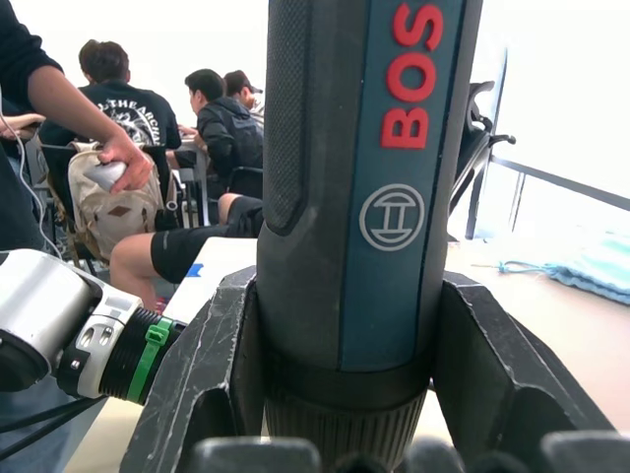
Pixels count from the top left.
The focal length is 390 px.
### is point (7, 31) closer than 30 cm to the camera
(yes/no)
no

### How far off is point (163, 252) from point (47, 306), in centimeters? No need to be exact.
roughly 103 cm

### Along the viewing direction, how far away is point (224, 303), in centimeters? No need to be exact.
roughly 7 cm

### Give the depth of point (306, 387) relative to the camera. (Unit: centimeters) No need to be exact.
roughly 7 cm

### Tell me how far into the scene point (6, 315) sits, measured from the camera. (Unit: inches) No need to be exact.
roughly 8 in

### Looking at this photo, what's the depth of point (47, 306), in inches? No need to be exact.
roughly 8 in

